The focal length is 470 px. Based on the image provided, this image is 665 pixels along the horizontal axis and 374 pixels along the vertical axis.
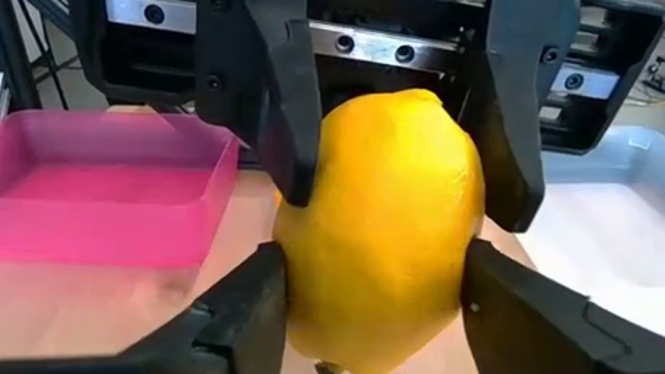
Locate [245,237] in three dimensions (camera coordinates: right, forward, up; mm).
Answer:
(-81, 439, -47)

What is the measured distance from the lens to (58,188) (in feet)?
1.645

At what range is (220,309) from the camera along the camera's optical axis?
0.241 ft

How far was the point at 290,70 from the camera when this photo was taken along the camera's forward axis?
10.4 centimetres

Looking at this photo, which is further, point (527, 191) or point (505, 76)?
point (505, 76)

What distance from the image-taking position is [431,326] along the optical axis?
100 millimetres

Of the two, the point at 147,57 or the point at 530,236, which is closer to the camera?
the point at 147,57

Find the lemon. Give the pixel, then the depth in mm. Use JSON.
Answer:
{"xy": [379, 232], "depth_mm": 93}

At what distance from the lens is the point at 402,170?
9.4cm

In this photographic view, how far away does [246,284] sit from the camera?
83 mm

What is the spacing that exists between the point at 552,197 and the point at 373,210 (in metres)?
0.489

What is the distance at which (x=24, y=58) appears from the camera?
0.489 meters

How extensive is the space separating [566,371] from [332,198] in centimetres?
4.9

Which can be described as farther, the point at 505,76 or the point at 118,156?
the point at 118,156

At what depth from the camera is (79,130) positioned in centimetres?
52.3

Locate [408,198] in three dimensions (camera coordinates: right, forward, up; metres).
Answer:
(0.015, 0.093, -0.002)

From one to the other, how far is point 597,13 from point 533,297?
0.126 metres
